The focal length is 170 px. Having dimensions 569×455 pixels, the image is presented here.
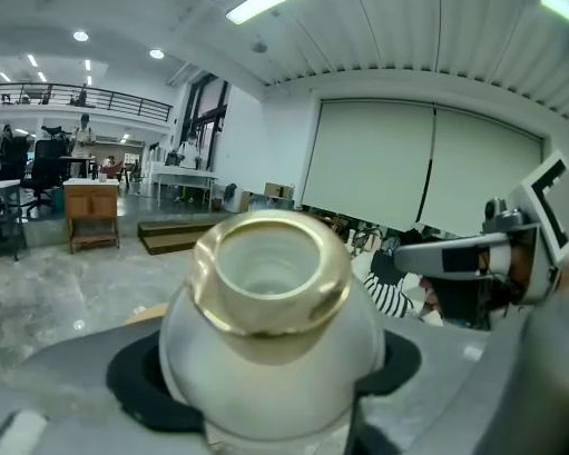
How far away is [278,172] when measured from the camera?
2671 mm

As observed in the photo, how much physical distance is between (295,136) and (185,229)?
7.070ft

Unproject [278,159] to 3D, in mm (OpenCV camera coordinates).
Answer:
(-77, -1118, 2646)

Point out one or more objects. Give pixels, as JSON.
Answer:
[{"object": "container", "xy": [266, 326]}]

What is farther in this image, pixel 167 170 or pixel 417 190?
pixel 167 170

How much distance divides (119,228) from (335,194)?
2981 millimetres

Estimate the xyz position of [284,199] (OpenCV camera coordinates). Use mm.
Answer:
(4, -384, 2303)

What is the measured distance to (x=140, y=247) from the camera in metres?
1.54

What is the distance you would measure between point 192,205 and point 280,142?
201.2 cm

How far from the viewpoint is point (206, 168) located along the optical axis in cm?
417.1

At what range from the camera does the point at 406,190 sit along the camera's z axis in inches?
74.47

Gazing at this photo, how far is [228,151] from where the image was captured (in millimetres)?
3284

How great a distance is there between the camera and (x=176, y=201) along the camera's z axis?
2979 millimetres

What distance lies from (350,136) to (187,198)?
3310 millimetres

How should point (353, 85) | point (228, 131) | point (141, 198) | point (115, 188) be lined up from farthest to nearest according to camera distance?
point (228, 131) → point (141, 198) → point (353, 85) → point (115, 188)

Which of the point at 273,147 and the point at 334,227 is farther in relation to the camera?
the point at 273,147

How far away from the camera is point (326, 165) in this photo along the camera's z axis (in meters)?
2.40

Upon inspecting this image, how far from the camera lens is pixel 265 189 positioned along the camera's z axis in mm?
2806
